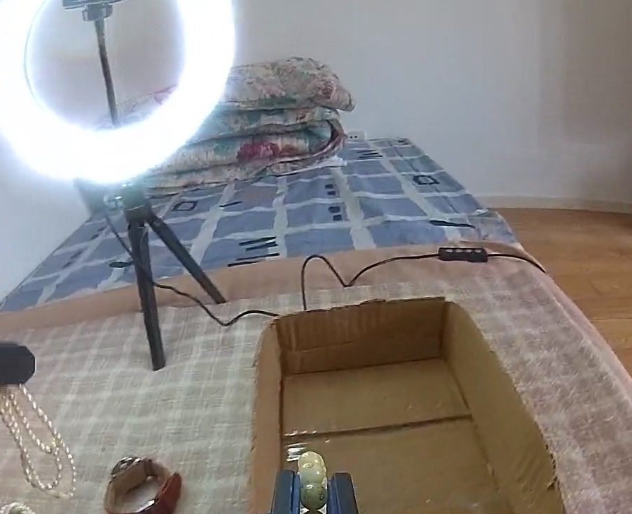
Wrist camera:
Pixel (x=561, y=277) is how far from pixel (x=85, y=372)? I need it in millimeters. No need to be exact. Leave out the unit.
1276
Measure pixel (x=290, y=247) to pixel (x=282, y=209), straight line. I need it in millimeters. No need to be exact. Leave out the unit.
215
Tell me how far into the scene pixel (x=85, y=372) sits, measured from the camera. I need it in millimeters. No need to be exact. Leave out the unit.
442
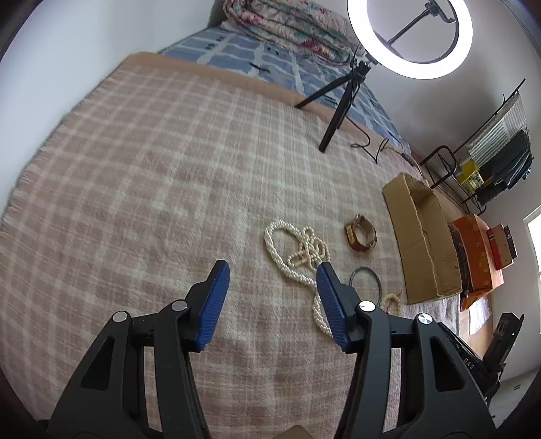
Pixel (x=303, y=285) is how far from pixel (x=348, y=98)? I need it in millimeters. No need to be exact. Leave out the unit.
337
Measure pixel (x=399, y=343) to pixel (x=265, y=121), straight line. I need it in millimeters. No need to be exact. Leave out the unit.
378
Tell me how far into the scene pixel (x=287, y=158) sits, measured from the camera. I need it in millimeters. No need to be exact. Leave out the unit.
332
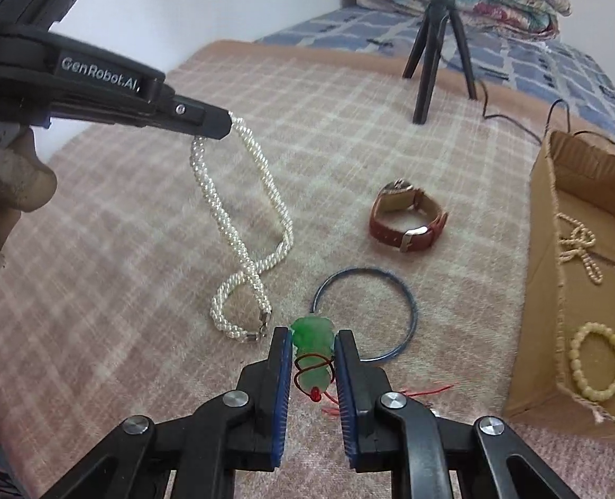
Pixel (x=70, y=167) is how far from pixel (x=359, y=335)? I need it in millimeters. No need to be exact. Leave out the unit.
445
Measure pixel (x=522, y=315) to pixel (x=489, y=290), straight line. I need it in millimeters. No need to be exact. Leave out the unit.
32
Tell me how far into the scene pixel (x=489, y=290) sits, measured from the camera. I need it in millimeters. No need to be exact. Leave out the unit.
208
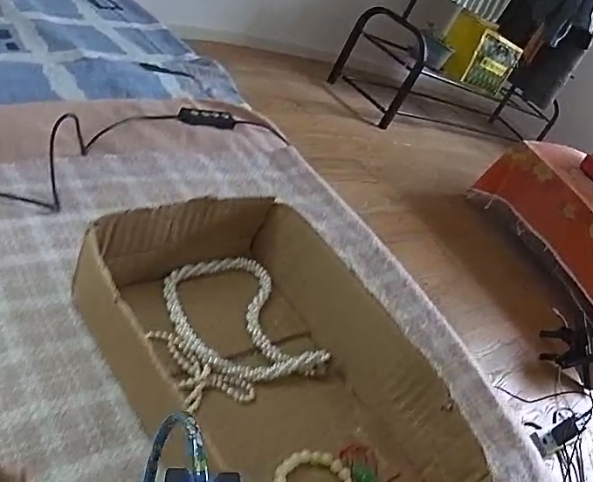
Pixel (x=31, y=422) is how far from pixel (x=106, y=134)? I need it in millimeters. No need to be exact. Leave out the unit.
328
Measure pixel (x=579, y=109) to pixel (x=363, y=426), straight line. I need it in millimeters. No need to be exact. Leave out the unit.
3079
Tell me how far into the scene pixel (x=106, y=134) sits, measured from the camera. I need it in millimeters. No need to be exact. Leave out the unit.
507
